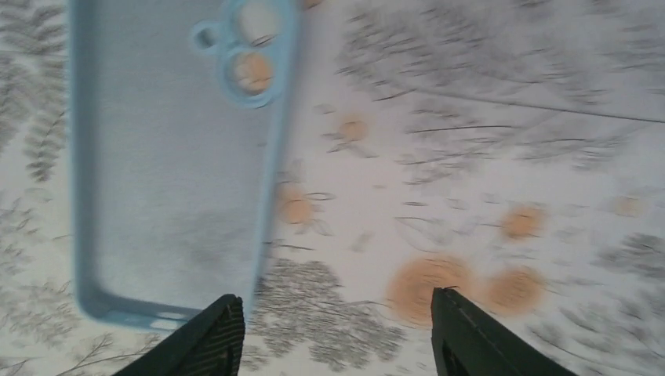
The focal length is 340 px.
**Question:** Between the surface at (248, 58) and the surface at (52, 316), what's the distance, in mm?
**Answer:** 157 mm

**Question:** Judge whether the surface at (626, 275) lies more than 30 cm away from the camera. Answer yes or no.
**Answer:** No

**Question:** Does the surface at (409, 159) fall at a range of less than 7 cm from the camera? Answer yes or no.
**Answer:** No

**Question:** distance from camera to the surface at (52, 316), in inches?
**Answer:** 6.4 in

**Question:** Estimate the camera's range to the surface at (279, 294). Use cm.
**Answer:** 16.2 cm

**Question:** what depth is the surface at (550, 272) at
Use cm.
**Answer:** 16.4 cm

